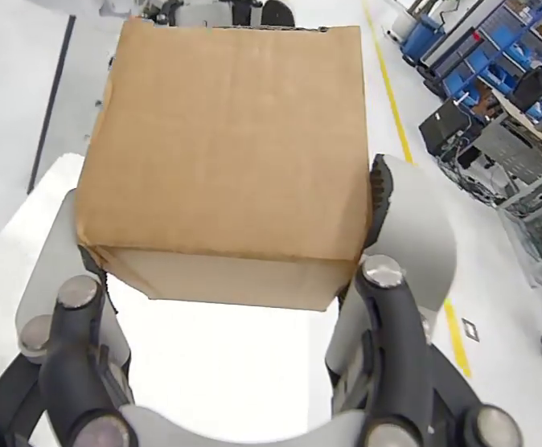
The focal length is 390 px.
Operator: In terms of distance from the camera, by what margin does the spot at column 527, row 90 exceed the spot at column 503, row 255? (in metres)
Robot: 0.624m
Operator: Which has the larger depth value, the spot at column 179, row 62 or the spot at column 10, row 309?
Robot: the spot at column 10, row 309
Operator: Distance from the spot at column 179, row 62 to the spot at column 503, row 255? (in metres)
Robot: 3.694m
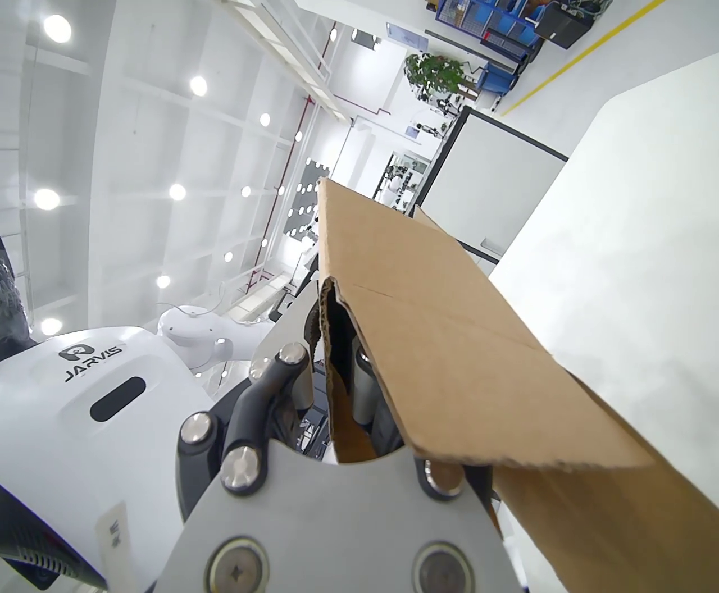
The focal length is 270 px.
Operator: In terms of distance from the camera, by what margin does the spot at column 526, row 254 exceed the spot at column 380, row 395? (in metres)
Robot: 0.444m
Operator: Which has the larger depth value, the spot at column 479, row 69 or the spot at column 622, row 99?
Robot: the spot at column 479, row 69
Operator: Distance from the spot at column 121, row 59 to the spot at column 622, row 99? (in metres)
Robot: 4.566m
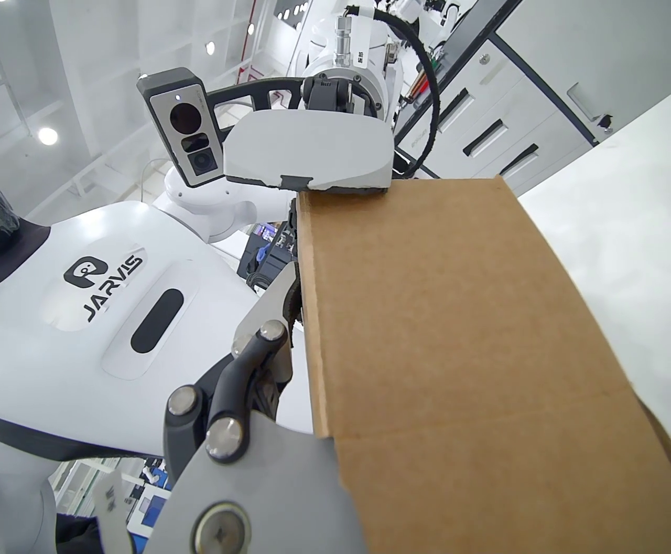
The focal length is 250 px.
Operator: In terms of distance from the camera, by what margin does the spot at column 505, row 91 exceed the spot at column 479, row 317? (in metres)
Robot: 0.539m
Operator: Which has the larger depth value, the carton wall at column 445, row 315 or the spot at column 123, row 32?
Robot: the spot at column 123, row 32
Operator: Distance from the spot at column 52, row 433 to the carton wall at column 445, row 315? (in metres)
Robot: 0.318m
